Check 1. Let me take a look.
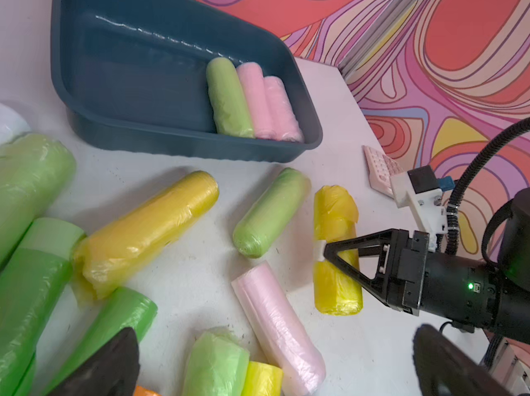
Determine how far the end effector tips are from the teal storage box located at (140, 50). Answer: 17.6 inches.
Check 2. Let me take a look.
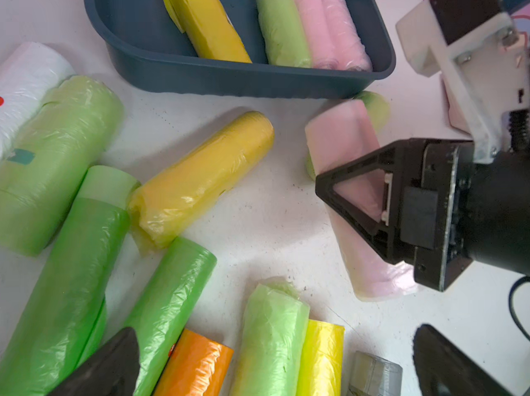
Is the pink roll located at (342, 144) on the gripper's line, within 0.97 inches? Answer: no
